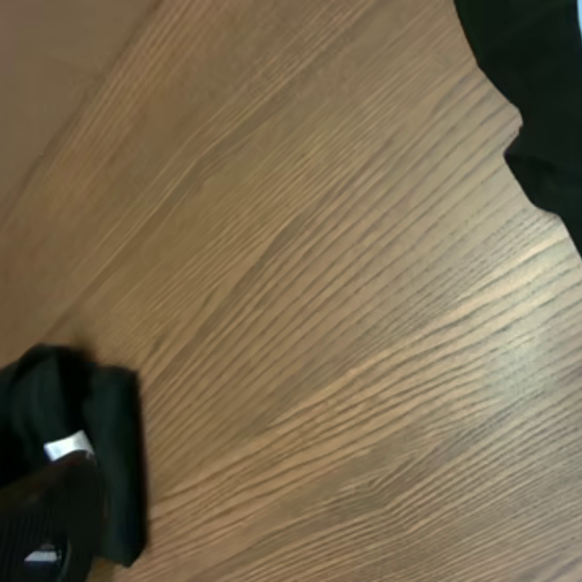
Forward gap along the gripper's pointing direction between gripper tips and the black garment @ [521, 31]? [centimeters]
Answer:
Roughly 27.2 cm.
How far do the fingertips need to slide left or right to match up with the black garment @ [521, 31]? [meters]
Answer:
0.100 m to the right.
